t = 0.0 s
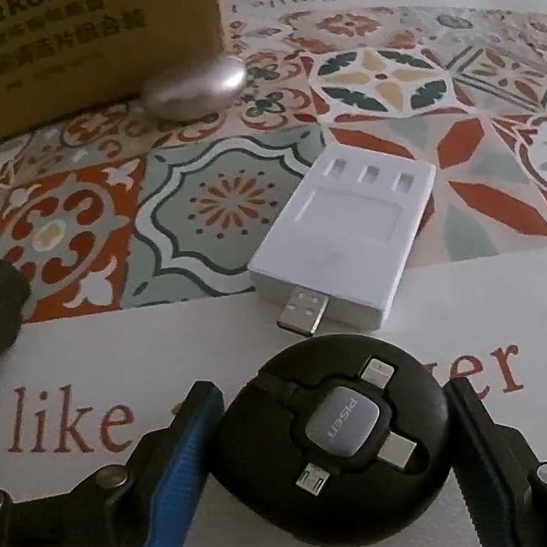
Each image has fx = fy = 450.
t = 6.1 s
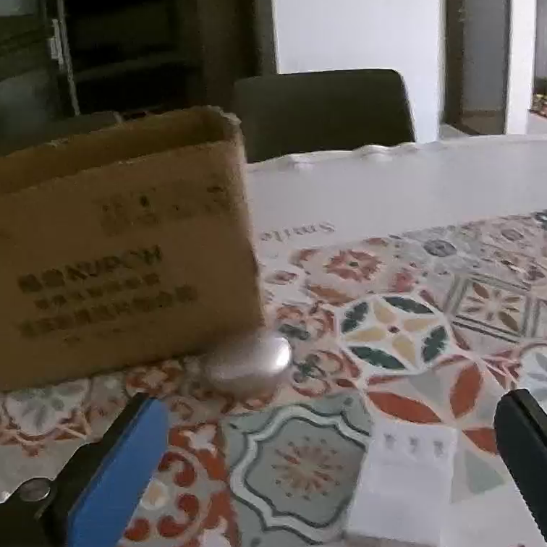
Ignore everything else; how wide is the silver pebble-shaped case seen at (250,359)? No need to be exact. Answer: 4cm.
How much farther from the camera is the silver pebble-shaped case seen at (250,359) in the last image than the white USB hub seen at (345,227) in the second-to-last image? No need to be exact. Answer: 13cm.
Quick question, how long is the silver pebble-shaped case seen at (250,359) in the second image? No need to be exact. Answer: 6cm.
